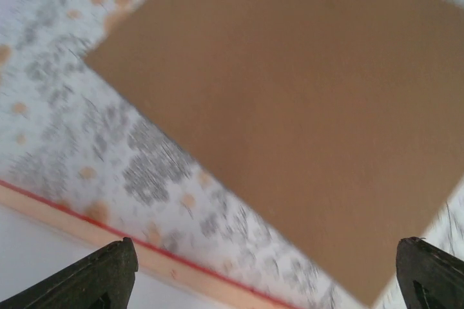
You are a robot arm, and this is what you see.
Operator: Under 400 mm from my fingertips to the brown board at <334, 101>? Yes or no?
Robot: Yes
